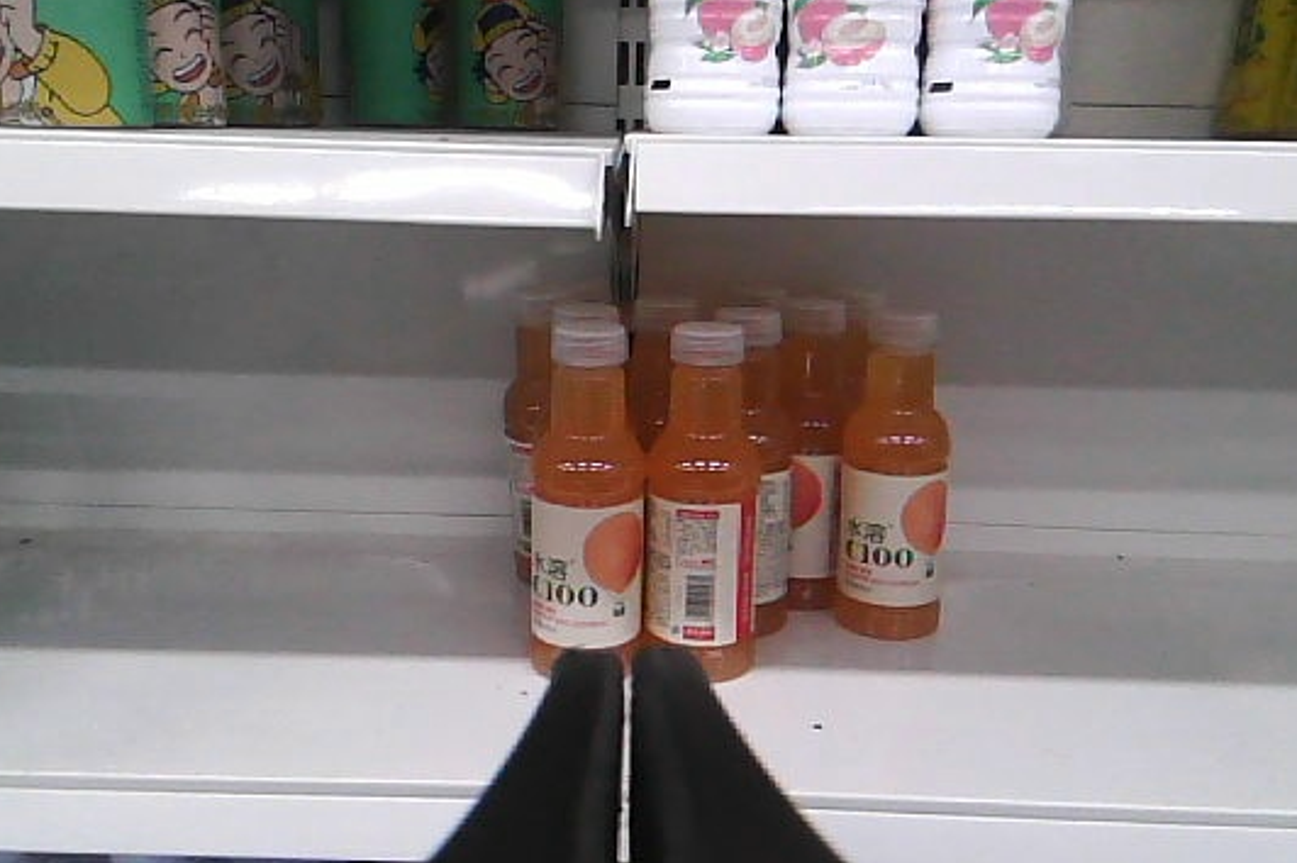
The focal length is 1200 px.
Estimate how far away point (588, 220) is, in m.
0.482
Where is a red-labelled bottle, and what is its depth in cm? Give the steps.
Position in the image: (588, 464)
Edges: (535, 495), (642, 498)
Span in pixels = √((642 − 535)² + (498 − 495)²) = 107 px
Real span ≈ 5.8 cm
Depth = focal length × real span ÷ span in pixels = 1200 × 5.8 ÷ 107 = 65.0 cm
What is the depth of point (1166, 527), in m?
0.871
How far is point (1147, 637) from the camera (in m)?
0.738
